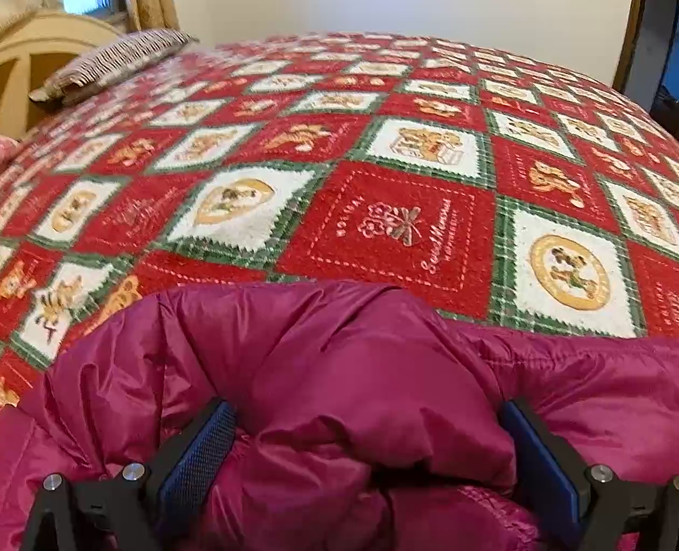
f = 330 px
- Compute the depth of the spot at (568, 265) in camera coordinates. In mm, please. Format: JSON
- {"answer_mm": 150}
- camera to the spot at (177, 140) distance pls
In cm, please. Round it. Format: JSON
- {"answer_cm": 29}
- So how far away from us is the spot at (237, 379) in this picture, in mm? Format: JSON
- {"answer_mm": 105}
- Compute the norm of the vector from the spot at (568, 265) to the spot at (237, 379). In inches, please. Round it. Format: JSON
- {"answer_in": 7}
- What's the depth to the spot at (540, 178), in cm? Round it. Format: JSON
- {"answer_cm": 21}
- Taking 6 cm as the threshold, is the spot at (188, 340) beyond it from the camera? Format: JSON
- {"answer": true}
